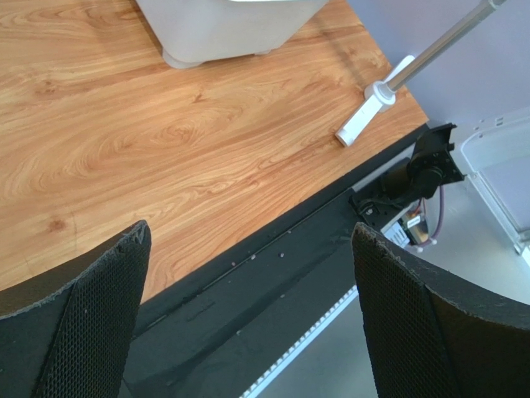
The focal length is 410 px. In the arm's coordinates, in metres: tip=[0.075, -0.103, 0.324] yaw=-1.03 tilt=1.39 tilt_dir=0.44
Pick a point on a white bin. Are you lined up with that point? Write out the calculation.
White bin: pixel (212, 23)
Where the gripper would land, going straight down: (98, 328)
Offset right in the picture ≈ 0.051 m
Offset up in the picture ≈ 0.341 m
Picture right, in the arm's axes = (cos(yaw), sin(yaw)) = (cos(-1.03), sin(-1.03)) = (0.515, -0.857)
Picture up, in the arm's axes = (-sin(yaw), cos(yaw)) = (0.857, 0.515)
Move = offset right * picture right + offset up * picture up = 0.051 * (0.515, -0.857) + 0.341 * (0.857, 0.515) = (0.319, 0.132) m
Target = tip + move = (0.075, -0.103) + (0.319, 0.132) = (0.394, 0.029) m
Distance to move = sqrt(0.319^2 + 0.132^2) = 0.345 m
Lined up (within 0.02 m)? 0.345 >= 0.02, so no
